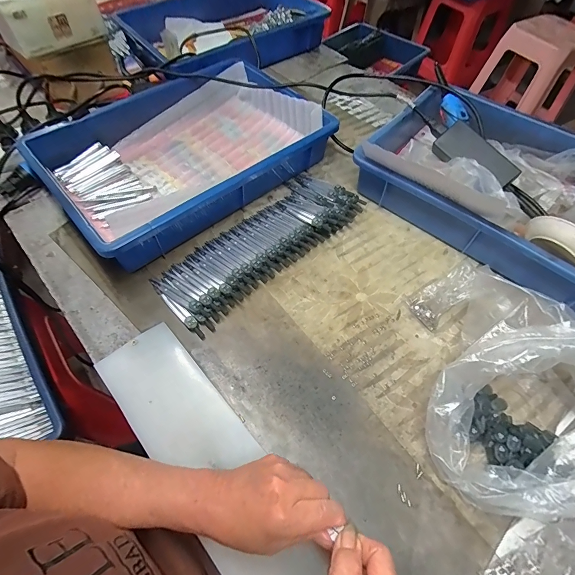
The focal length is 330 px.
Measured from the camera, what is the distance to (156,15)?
0.743 metres

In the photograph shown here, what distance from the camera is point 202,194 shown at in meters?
0.453

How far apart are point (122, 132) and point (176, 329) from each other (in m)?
0.383

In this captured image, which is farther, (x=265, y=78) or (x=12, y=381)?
(x=265, y=78)

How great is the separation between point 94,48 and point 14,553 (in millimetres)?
719

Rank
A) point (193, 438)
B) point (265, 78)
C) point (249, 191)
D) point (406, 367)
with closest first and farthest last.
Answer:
point (193, 438)
point (406, 367)
point (249, 191)
point (265, 78)

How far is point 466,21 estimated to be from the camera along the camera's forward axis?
4.664 feet

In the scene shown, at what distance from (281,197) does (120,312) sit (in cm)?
30.8

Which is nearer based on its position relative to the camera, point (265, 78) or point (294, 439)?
point (294, 439)

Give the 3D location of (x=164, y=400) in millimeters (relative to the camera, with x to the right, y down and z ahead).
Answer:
(-138, 127, 377)

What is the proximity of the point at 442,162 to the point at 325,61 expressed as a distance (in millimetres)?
418

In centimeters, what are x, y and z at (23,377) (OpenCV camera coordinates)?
(-40.0, 13.6, 50.8)

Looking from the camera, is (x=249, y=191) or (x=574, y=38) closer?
(x=249, y=191)

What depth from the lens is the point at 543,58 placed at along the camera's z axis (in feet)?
3.999

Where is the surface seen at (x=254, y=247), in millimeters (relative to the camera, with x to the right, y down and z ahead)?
(-49, -59, 496)

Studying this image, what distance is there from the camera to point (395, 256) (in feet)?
1.680

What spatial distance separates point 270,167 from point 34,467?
445mm

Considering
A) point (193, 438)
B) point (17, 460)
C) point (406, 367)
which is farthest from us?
point (406, 367)

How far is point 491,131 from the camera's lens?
1.913 ft

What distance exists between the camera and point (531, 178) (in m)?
0.510

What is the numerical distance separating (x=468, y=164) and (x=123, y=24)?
65.7 centimetres

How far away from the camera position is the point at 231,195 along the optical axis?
0.496 m

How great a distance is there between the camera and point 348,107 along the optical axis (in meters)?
0.690
